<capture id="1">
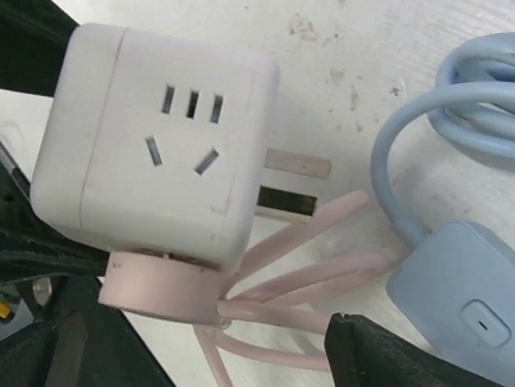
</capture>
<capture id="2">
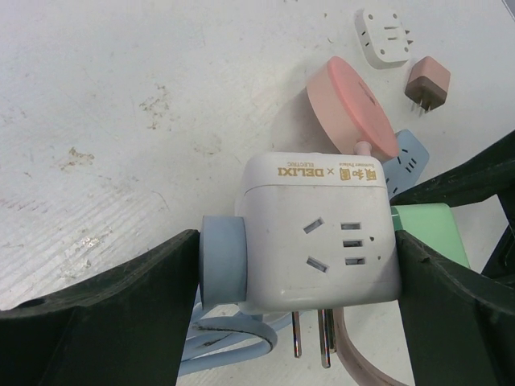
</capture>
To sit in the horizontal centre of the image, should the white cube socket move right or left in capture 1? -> Right.
